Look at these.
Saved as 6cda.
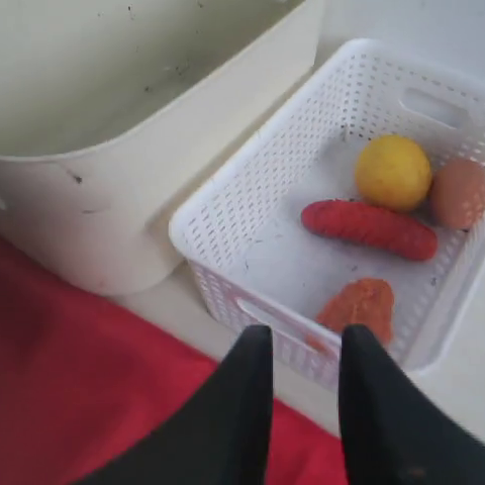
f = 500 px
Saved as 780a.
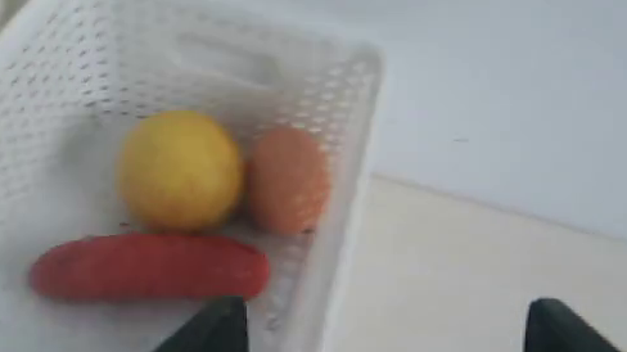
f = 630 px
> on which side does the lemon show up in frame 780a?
Left.
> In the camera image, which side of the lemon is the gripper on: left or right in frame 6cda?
Left.
